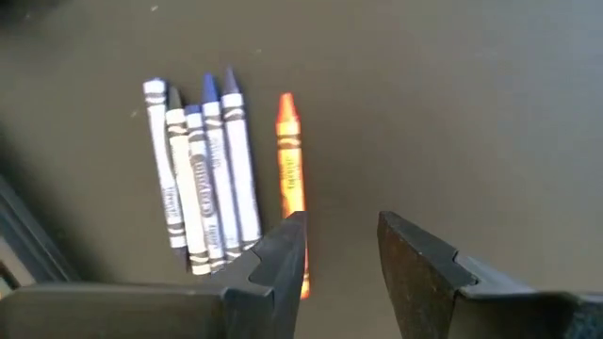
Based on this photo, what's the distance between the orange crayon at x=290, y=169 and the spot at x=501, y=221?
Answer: 8.8 cm
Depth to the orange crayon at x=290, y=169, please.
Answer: 12.5 cm
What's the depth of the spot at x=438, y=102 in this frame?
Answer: 12.0 cm
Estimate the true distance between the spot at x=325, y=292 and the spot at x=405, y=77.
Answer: 9.5 cm
